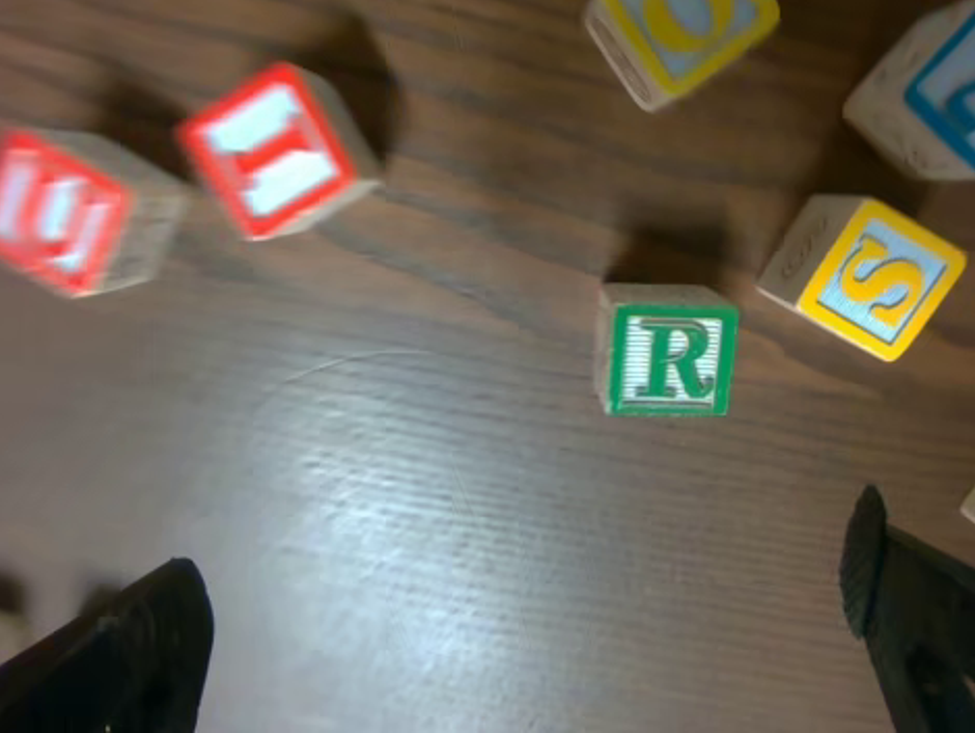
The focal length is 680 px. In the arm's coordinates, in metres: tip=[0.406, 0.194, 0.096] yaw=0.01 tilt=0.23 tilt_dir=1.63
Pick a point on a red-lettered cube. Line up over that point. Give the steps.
Red-lettered cube: at (84, 206)
Going straight down, the gripper lands at: (518, 403)
Offset right in the picture ≈ -0.100 m
Offset up in the picture ≈ 0.056 m
Picture right, in the arm's axes = (cos(yaw), sin(yaw)) = (cos(0.01), sin(0.01)) = (1.000, 0.010)
Picture up, in the arm's axes = (-sin(yaw), cos(yaw)) = (-0.010, 1.000)
Move = offset right × picture right + offset up × picture up = -0.100 × (1.000, 0.010) + 0.056 × (-0.010, 1.000) = (-0.101, 0.055) m
Target = tip + move = (0.406, 0.194) + (-0.101, 0.055) = (0.305, 0.249) m
Length of the move = √((-0.101)² + 0.055²) = 0.115 m
Lined up to begin with (within 0.02 m)? 0.115 ≥ 0.02, so no
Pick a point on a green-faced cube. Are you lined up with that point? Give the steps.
Green-faced cube: at (669, 327)
Going straight down, the gripper lands at: (518, 403)
Offset right in the picture ≈ 0.036 m
Offset up in the picture ≈ 0.028 m
Picture right, in the arm's axes = (cos(yaw), sin(yaw)) = (cos(0.01), sin(0.01)) = (1.000, 0.010)
Picture up, in the arm's axes = (-sin(yaw), cos(yaw)) = (-0.010, 1.000)
Move = offset right × picture right + offset up × picture up = 0.036 × (1.000, 0.010) + 0.028 × (-0.010, 1.000) = (0.036, 0.028) m
Target = tip + move = (0.406, 0.194) + (0.036, 0.028) = (0.442, 0.222) m
Length of the move = √(0.036² + 0.028²) = 0.046 m
Lined up (within 0.02 m)? 0.046 ≥ 0.02, so no
